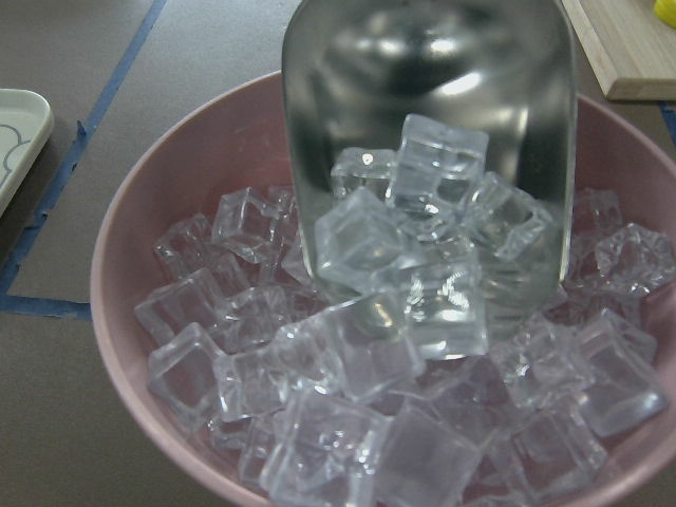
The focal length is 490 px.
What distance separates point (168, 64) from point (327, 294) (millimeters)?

~285 millimeters

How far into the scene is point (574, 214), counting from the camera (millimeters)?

About 209 millimeters from the camera.

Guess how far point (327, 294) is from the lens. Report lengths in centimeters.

The depth is 17.0 centimeters.

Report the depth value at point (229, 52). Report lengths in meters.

Point (229, 52) sits about 0.381 meters away.

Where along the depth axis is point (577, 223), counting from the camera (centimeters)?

Somewhere near 20.8 centimeters.

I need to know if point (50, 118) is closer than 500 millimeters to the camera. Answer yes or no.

yes

